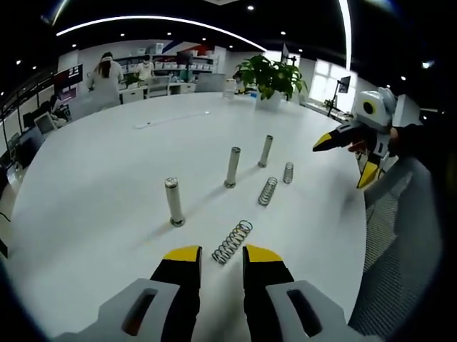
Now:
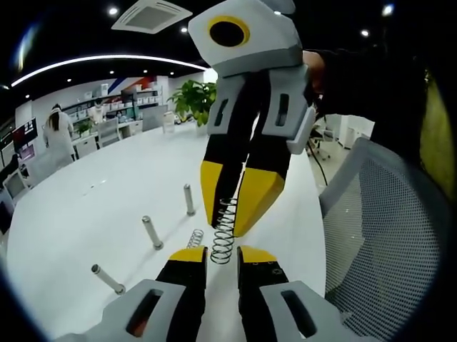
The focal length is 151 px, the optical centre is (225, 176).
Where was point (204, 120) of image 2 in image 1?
[268, 95]
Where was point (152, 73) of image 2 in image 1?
[211, 42]
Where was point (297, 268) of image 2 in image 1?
[347, 238]
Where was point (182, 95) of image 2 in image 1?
[250, 67]
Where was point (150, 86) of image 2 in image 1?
[206, 54]
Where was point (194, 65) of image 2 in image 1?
[255, 44]
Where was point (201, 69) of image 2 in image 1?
[261, 49]
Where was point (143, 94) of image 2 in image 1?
[198, 60]
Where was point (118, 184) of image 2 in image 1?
[180, 126]
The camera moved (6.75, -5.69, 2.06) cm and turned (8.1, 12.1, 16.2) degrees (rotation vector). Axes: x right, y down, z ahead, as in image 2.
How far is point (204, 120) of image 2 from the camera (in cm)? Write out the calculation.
Same point in image 1: (268, 95)
Lens distortion: too large to triangulate
Estimated depth: about 74.3 cm
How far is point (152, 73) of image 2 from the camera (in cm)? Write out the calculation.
Same point in image 1: (211, 42)
Lens distortion: too large to triangulate
Estimated depth: about 465.7 cm
